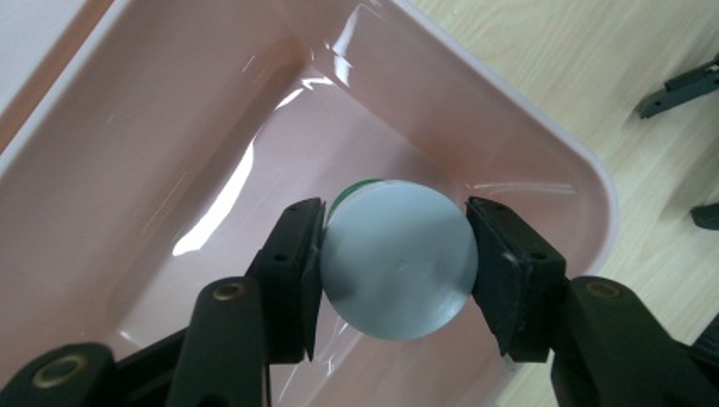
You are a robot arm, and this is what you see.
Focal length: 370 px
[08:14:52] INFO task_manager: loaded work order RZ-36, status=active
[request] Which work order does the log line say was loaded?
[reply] The log line says work order RZ-36 was loaded.
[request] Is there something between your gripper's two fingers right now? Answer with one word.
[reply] Yes
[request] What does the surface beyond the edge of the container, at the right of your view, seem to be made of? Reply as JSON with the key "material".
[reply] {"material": "wood or wood-effect laminate"}
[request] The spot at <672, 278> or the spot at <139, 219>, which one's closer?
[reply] The spot at <139, 219> is in front.
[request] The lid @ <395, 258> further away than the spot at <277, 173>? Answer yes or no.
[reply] No.
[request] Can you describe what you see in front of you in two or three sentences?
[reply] My two black fingers are on either side of a round object with a pale grey-blue top and a bit of green at its edge. Below it is a shiny pink container with rounded corners, resting on a light surface with a wood grain. Some dark objects are partly visible at the right edge of the view.
